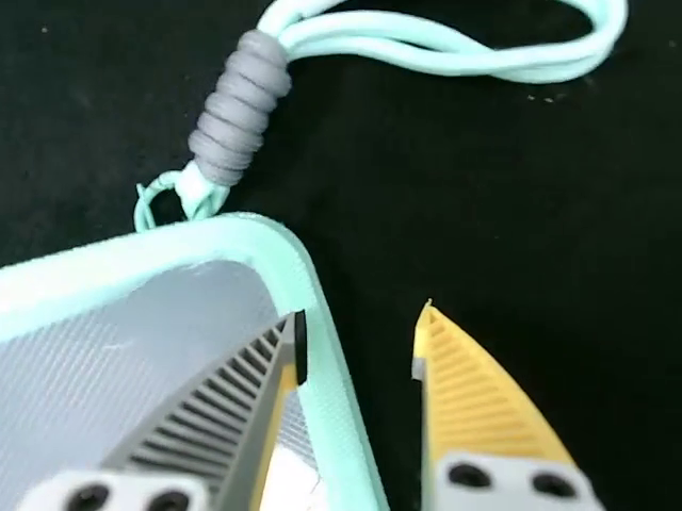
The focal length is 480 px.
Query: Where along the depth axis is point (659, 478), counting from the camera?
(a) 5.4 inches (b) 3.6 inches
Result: a
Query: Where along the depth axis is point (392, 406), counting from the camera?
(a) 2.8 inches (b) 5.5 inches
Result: b
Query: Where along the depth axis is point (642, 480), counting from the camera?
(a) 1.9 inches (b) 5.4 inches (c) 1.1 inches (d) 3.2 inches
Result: b
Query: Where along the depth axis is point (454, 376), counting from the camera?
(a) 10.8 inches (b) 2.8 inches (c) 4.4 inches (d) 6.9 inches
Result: c
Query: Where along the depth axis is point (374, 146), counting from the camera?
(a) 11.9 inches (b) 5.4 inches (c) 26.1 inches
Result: b
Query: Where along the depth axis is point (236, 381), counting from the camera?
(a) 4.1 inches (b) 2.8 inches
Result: a
